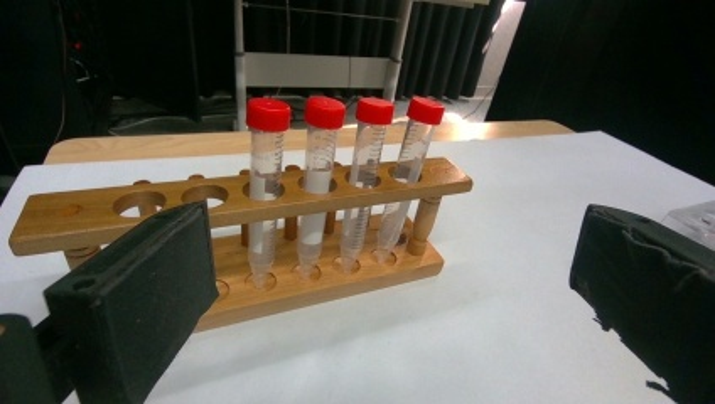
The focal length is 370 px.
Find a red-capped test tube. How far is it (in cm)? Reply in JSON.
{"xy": [268, 111], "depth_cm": 17.2}
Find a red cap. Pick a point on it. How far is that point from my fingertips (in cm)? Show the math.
Where the fingertips would meet: pixel (388, 226), depth ~ 11.4 cm
Red cap: pixel (324, 108), depth ~ 18.6 cm
Forward = object depth - fingertip depth = 18.6 - 11.4 = 7.2 cm
Right of the fingertips ~ -2.6 cm
Down from the fingertips ~ -5.5 cm
Total distance = sqrt(forward**2 + right**2 + down**2) = sqrt(7.2**2 + (-2.6)**2 + (-5.5)**2) = 9.4 cm
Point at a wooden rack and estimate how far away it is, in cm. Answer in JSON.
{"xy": [73, 221], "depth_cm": 16.0}
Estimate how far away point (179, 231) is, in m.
0.073
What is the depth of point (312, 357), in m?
0.214
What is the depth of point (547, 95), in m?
1.463
